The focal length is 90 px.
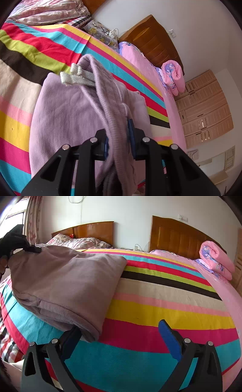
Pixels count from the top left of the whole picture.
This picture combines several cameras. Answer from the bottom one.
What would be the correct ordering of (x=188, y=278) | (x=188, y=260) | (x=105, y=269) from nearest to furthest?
(x=105, y=269)
(x=188, y=278)
(x=188, y=260)

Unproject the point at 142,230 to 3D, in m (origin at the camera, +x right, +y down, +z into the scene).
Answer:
(0.331, -1.061, 1.215)

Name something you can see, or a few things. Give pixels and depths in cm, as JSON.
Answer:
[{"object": "pants", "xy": [68, 283], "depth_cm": 12.2}, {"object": "striped bed", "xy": [166, 310], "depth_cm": 16.3}]

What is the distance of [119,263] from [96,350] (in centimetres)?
21.1

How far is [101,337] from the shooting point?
120 mm

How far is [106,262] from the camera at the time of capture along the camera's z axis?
8.22 inches

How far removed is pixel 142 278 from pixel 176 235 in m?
1.390

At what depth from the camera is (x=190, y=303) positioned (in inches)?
7.10

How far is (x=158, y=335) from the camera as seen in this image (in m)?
0.124

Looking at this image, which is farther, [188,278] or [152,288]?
[188,278]

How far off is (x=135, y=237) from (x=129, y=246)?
18.9 centimetres

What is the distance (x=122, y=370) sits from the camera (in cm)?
8.6

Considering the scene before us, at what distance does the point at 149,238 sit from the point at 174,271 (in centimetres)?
121.0

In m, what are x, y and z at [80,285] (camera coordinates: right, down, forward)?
(-0.059, -0.014, 0.123)

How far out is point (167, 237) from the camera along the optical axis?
3.501 ft

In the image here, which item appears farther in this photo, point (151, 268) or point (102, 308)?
point (151, 268)

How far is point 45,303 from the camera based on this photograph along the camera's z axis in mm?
87

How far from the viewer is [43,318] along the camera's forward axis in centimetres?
10.7
